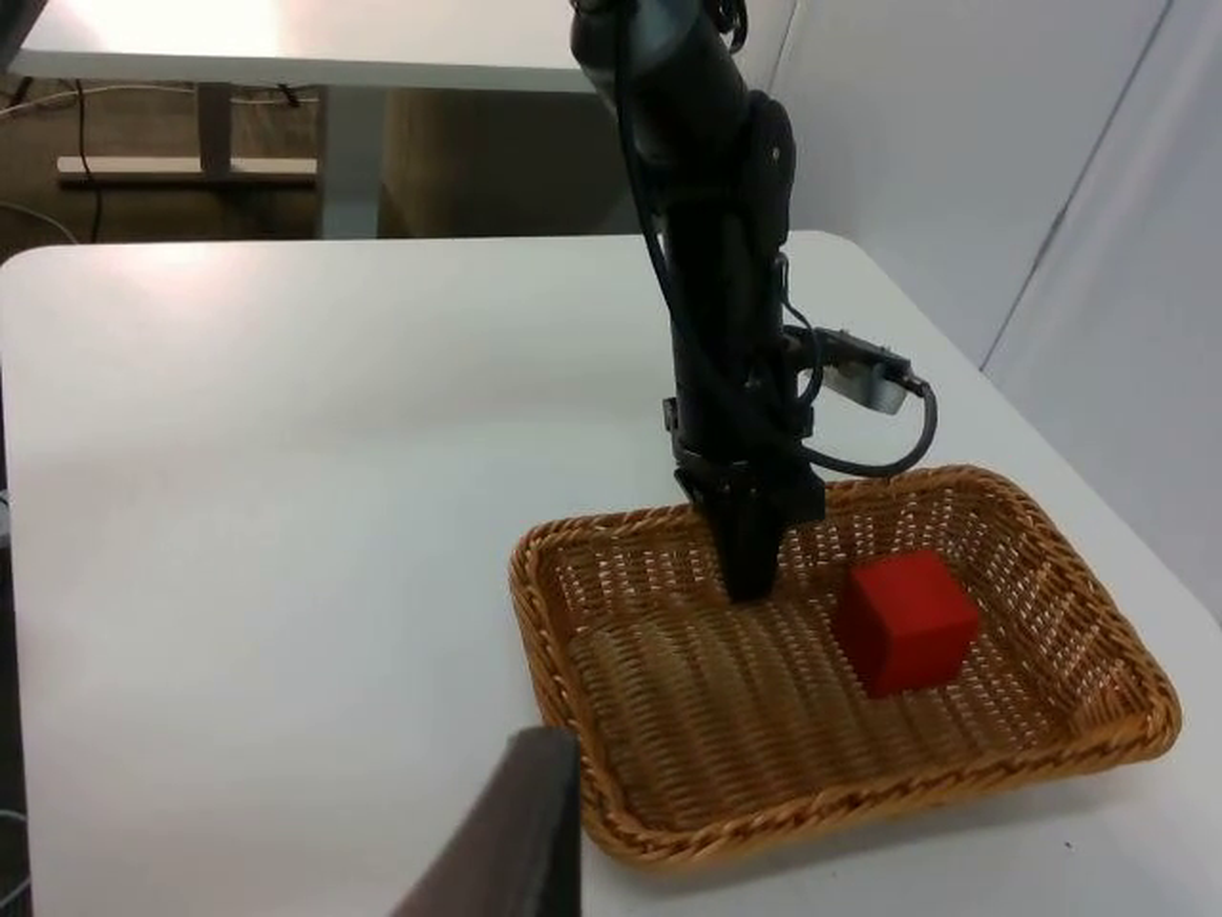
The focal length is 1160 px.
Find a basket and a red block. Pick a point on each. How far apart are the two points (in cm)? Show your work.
Basket: at (732, 734), depth ≈ 58.6 cm
Red block: at (905, 625), depth ≈ 59.3 cm
Gap across the image ≈ 10.4 cm
Depth gap = 59.3 - 58.6 = 0.7 cm
Distance = √(gap across the image² + depth gap²) = √(10.4² + 0.7²) = 10.4 cm
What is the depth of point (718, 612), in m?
0.645
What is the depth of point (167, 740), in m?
0.531
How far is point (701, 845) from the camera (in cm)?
48.3
